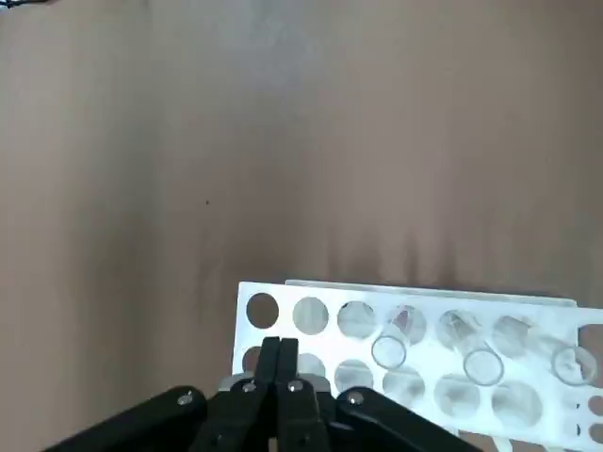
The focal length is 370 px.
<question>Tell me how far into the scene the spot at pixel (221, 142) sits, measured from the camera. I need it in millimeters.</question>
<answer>Approx. 367 mm</answer>
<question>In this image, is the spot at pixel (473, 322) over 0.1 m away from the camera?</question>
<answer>Yes</answer>
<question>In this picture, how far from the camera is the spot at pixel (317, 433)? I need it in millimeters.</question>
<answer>Approx. 81 mm</answer>
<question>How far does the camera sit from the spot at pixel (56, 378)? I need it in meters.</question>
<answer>Approx. 0.393 m</answer>
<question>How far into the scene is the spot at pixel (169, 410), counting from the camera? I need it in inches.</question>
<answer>Approx. 3.8 in</answer>
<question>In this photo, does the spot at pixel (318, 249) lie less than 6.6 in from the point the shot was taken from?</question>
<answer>No</answer>
